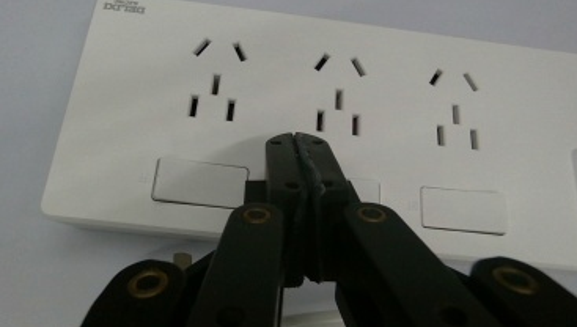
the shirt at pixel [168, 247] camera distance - Not in this picture
the spot at [77, 117] depth from viewpoint - 0.109 meters
pixel of the rocker switch - [200, 183]
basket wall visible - False
power strip (x, y) - [376, 58]
